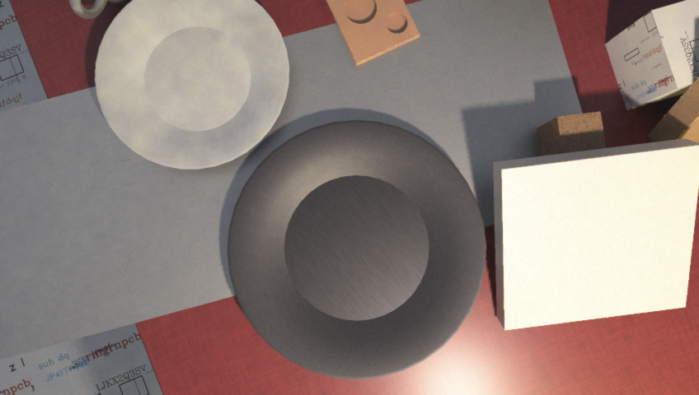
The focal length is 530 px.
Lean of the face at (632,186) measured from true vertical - 67 degrees
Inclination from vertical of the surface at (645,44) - 0 degrees
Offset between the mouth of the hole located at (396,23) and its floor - 0.006 m
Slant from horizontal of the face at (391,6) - 0 degrees
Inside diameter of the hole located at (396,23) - 0.022 m
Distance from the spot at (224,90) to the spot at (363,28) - 0.157 m
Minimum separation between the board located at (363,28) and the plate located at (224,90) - 0.060 m
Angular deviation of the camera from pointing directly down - 4 degrees
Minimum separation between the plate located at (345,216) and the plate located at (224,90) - 0.015 m
